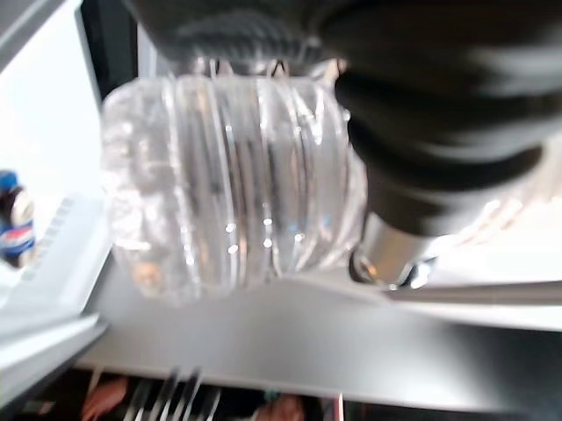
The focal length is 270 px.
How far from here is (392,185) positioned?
0.075 m

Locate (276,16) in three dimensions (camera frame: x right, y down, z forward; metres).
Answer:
(-0.002, -0.046, 0.060)

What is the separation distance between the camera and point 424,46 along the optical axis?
4.7 cm

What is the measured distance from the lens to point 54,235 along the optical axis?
1.807 feet

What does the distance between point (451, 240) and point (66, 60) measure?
471 mm

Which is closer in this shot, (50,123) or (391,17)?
(391,17)

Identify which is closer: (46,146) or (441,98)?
(441,98)

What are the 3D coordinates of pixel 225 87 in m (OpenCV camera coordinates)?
(-0.027, -0.061, 0.122)

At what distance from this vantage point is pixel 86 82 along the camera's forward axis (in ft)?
1.313

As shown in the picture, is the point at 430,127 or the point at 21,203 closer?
the point at 430,127

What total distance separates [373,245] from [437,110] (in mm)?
67

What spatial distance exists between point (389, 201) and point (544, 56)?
46mm

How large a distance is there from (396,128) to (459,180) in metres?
0.020

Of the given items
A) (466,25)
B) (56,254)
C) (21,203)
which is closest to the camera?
(466,25)

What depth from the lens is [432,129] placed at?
0.057 metres

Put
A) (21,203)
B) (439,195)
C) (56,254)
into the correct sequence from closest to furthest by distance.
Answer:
(439,195)
(21,203)
(56,254)

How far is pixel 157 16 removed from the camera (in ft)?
0.219

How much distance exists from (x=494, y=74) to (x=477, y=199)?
0.102 feet

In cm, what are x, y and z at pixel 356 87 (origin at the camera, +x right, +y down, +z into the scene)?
(1.6, -3.2, 6.4)

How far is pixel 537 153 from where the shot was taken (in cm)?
6.4

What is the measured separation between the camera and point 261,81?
125 mm

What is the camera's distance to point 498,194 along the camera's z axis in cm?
6.6

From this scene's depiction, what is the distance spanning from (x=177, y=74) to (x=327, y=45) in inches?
3.59
